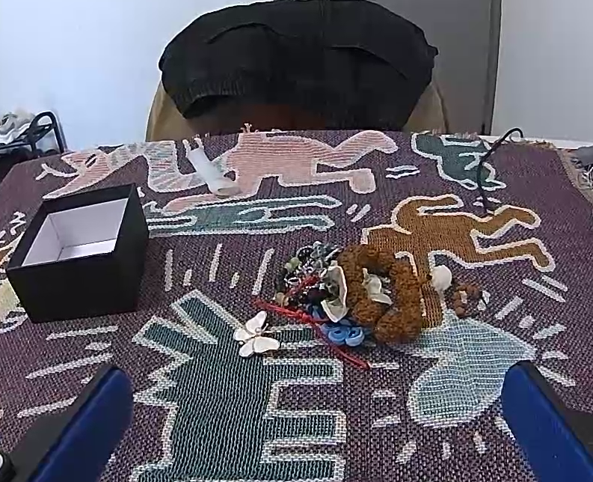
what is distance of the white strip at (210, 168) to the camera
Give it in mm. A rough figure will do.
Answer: Around 559 mm.
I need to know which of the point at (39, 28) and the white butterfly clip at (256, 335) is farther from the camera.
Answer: The point at (39, 28).
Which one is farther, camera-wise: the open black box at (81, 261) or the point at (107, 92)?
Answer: The point at (107, 92).
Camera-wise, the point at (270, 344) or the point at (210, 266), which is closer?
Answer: The point at (270, 344).
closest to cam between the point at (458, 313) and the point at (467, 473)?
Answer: The point at (467, 473).
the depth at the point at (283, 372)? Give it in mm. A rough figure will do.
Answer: Around 308 mm.
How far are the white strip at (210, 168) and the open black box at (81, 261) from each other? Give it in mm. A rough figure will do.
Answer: Around 259 mm.
